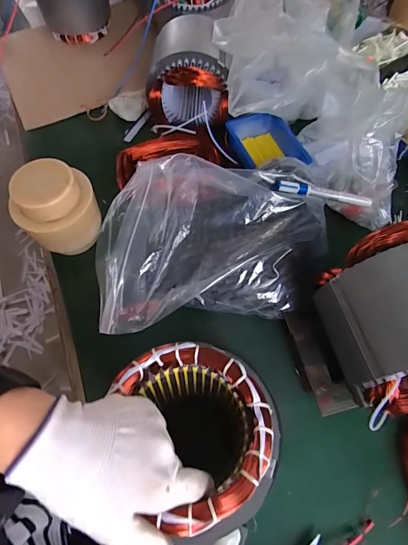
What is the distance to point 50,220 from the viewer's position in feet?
1.54

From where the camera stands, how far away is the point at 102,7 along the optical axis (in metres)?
1.01

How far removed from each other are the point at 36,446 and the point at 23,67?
0.92 m

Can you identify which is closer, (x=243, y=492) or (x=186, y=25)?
(x=243, y=492)

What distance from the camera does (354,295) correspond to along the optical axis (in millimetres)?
333

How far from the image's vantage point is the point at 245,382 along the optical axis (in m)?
0.29

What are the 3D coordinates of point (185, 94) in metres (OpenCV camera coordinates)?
(-0.032, -0.315, 0.601)

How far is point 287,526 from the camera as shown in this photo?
38.4cm

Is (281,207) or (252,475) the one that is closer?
(252,475)

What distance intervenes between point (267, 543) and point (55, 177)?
51.1cm

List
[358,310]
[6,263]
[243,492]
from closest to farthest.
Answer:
[243,492] → [358,310] → [6,263]

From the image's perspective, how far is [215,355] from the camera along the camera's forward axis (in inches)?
11.83

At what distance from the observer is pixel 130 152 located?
59.7cm

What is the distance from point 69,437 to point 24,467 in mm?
29

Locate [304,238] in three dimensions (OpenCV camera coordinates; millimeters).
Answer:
(128, -43, 436)

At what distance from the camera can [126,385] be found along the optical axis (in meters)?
0.28

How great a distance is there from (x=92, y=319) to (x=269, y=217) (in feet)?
1.02

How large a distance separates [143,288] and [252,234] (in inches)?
6.22

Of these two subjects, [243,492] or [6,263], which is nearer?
[243,492]

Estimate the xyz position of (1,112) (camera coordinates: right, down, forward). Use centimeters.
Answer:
(-121.5, -95.5, 203.4)

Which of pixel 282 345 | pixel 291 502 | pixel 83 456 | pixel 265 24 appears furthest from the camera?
pixel 265 24

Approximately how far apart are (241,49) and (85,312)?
0.50 metres

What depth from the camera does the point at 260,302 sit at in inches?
17.83
